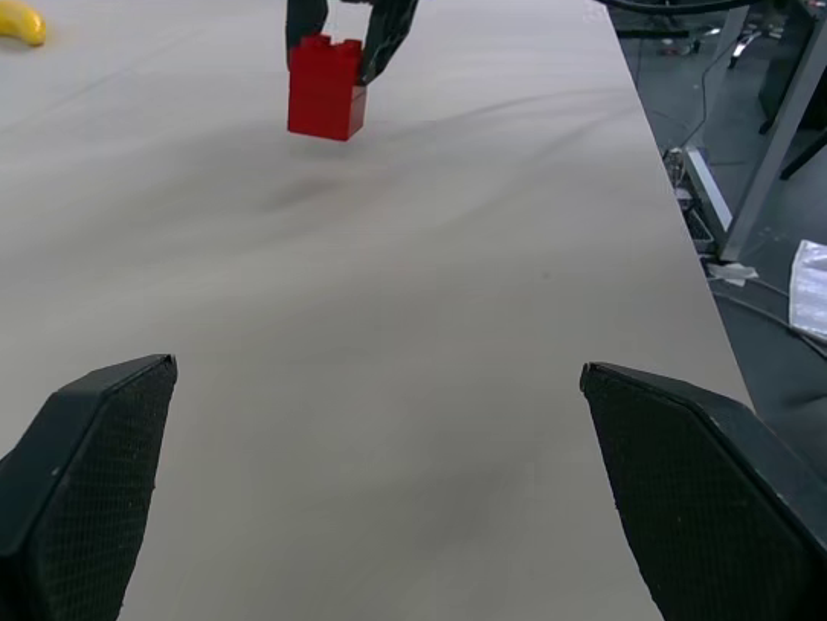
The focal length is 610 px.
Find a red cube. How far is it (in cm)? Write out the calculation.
Location: (327, 99)
Opposite edges: (326, 137), (329, 37)
Size in pixels = sqrt((329 - 326)^2 + (137 - 37)^2) = 100 px
Physical size: about 5.0 cm
Depth = focal length * physical size / size in pixels = 610 * 5.0 / 100 = 30.5 cm
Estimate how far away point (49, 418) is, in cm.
7.1
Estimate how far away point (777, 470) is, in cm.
6.3
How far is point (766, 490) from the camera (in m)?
0.061
